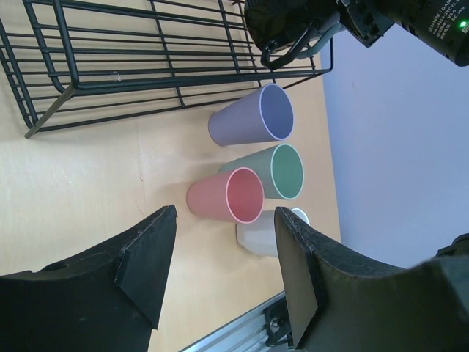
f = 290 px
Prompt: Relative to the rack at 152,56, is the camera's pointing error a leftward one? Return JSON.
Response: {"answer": "no"}

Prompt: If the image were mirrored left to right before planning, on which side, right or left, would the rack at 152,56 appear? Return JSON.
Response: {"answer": "right"}

